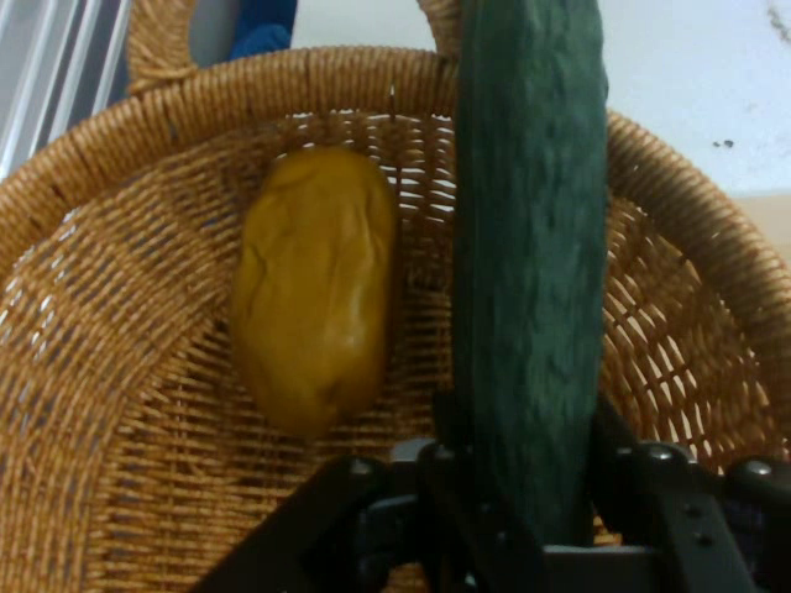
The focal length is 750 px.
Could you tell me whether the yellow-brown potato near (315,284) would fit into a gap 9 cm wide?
yep

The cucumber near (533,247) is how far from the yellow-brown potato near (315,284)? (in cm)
8.6 cm

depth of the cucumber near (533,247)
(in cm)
14.7 cm

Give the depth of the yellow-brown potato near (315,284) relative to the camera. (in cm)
21.6 cm

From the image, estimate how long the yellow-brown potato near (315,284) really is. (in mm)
93 mm

